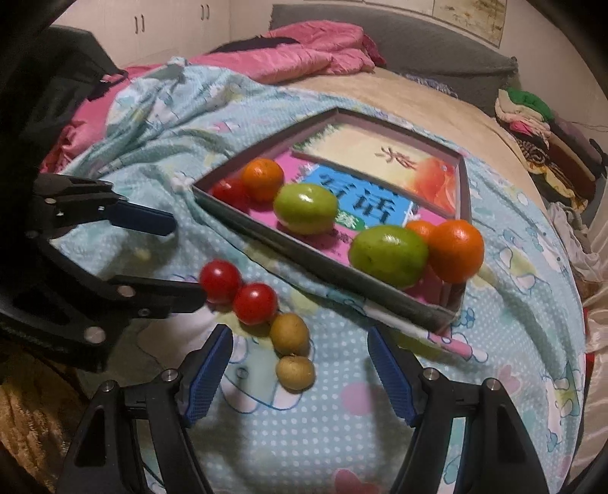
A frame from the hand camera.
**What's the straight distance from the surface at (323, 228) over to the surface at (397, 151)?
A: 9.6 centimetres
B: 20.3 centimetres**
B

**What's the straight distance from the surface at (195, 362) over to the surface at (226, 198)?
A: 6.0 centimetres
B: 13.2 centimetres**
B

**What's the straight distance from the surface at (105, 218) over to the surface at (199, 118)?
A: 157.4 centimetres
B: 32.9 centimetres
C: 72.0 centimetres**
B

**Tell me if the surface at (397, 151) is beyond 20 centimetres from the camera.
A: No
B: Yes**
B

